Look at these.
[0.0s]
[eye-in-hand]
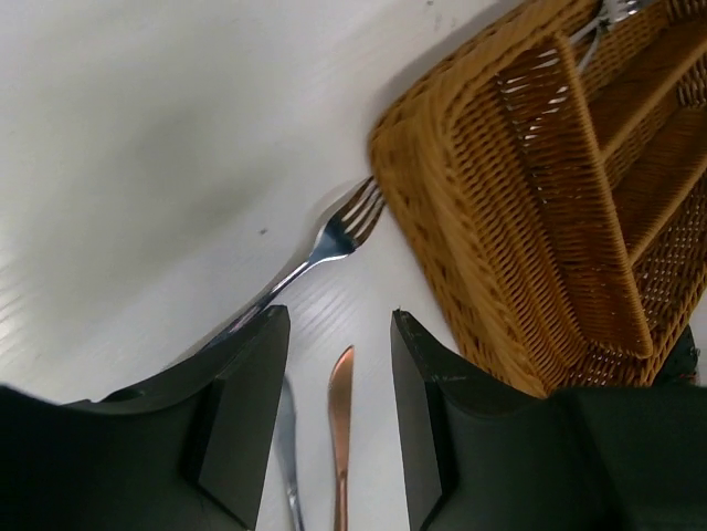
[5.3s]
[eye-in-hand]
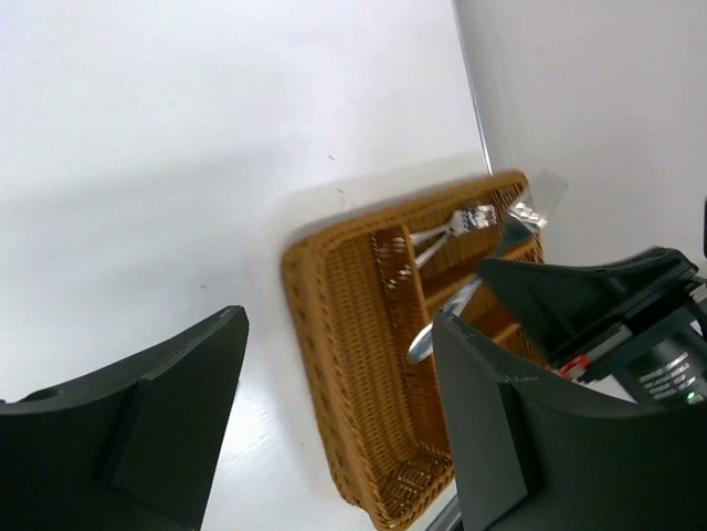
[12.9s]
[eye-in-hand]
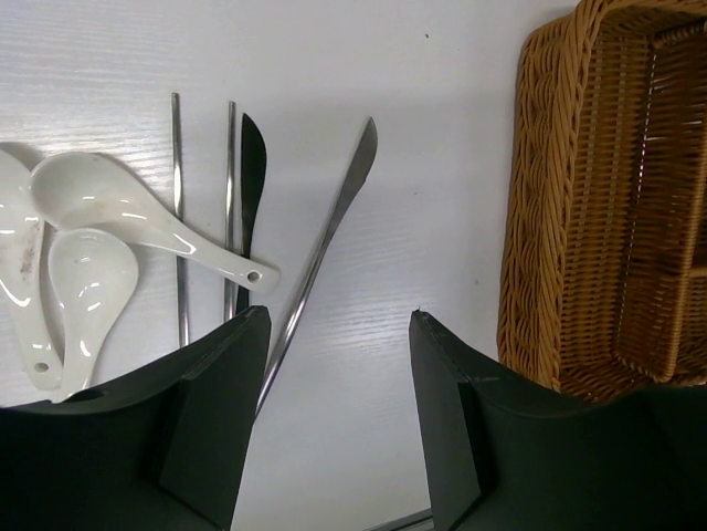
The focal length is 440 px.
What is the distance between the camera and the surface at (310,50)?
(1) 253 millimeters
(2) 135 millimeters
1
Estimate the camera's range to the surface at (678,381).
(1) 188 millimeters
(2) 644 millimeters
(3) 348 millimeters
3
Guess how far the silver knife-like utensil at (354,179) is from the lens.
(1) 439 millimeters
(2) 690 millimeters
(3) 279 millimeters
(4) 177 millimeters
3
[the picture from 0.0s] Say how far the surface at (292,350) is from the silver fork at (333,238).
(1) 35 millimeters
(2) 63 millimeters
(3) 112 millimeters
2
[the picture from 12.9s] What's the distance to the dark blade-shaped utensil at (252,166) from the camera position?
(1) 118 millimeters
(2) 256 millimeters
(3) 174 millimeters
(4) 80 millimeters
2
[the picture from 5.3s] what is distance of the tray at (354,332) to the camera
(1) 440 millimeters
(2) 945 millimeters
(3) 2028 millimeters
1
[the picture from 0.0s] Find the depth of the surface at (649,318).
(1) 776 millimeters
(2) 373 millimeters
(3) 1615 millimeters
2
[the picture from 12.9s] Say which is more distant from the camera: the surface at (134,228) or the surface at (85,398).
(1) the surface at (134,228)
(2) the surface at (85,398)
1
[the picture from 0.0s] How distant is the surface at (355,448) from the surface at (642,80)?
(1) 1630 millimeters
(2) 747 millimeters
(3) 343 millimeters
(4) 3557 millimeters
3
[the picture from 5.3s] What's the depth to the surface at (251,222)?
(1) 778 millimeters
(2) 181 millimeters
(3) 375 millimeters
3
